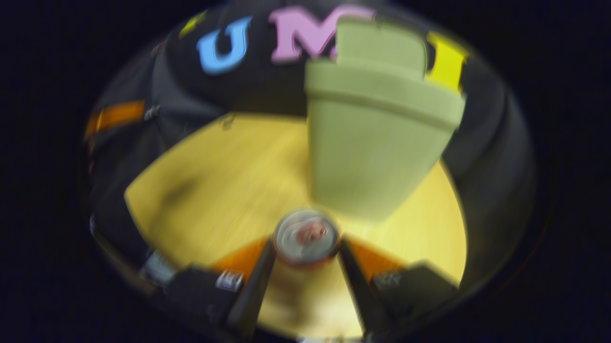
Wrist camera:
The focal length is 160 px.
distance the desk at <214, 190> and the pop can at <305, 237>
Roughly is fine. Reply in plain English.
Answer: roughly 298 millimetres
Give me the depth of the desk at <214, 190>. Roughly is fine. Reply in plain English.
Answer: About 324 millimetres.
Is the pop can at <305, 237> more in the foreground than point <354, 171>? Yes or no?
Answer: Yes.
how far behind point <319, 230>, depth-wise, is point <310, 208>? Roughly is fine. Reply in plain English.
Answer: Roughly 163 millimetres.
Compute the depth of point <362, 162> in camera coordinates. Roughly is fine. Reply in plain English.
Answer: Around 171 millimetres.
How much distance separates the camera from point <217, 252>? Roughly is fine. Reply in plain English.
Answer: Depth: 207 millimetres.
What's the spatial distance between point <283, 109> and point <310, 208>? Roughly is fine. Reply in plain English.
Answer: ~515 millimetres
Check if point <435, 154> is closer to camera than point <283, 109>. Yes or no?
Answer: Yes.
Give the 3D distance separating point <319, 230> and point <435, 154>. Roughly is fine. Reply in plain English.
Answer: Somewhere around 150 millimetres.
